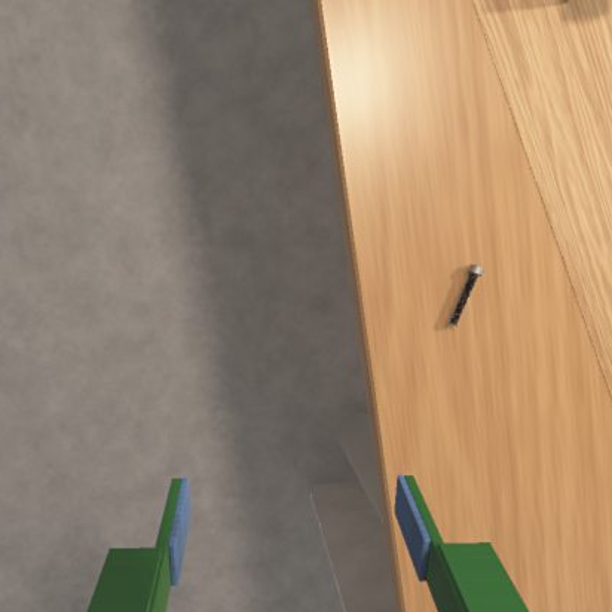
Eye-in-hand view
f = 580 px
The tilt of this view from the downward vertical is 8°.
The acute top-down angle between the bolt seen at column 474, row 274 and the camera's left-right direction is 69°.
